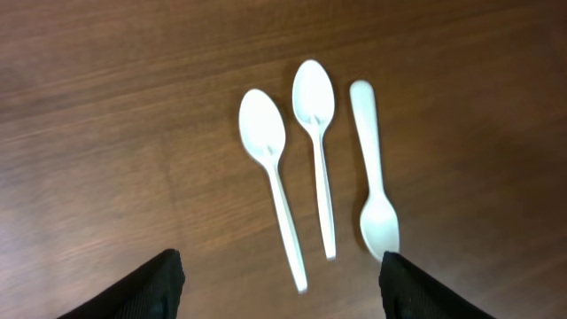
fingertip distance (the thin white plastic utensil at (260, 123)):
6 inches
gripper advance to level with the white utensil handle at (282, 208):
5 inches
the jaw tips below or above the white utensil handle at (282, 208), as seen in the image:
below
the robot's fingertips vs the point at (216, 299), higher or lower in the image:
higher
